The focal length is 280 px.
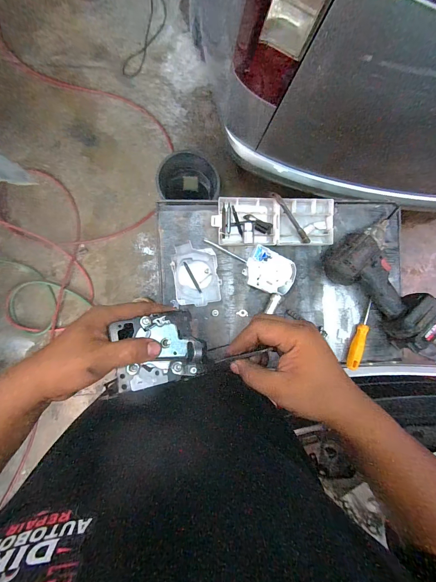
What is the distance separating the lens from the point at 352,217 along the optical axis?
553 mm

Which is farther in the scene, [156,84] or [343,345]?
[156,84]

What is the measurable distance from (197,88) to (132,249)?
2.823 ft

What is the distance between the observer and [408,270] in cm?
146.5

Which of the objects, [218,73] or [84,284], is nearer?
[218,73]

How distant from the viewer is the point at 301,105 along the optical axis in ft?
3.348

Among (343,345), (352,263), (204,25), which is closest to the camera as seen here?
(352,263)

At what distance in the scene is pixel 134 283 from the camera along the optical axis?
1386 mm

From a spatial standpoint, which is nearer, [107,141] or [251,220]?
[251,220]

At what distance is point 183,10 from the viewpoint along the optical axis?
4.694 feet

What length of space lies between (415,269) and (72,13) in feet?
6.980

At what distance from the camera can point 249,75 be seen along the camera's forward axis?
73.2 cm

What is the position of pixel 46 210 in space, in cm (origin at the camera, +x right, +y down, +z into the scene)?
(-81.2, -37.6, 136.0)

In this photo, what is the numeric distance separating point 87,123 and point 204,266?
4.065 ft

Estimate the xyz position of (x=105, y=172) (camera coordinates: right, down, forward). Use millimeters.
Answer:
(-517, -544, 1327)

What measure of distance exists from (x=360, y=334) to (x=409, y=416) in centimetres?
81.2

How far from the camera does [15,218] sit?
1.337 metres

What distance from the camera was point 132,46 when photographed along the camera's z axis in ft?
4.669

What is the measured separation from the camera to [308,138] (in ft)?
3.550

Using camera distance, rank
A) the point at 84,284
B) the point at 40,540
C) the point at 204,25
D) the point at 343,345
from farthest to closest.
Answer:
the point at 84,284 > the point at 204,25 > the point at 343,345 > the point at 40,540

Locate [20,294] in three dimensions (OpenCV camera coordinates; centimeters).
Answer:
(-89.0, 2.0, 128.1)

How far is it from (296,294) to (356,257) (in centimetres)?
12.3

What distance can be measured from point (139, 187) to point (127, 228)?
20.2cm
